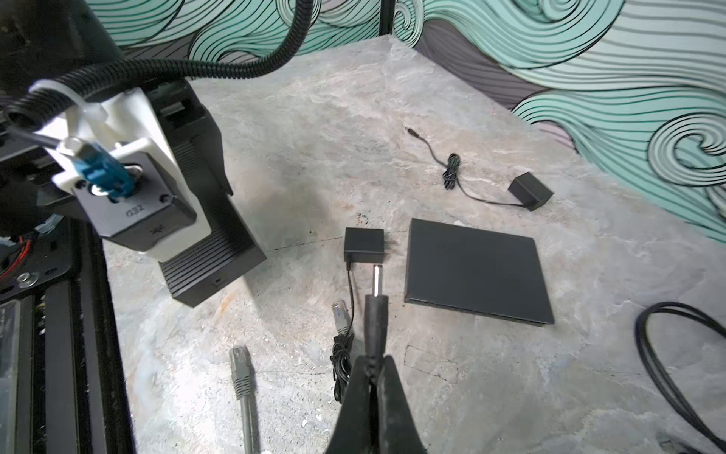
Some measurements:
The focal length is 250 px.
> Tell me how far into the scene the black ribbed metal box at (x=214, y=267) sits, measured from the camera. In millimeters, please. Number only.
198
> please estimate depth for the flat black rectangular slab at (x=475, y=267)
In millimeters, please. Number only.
300
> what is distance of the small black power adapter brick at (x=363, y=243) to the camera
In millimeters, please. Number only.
306
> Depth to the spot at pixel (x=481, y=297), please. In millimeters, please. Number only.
280
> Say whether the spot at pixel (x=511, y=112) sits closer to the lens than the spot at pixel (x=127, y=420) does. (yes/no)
no
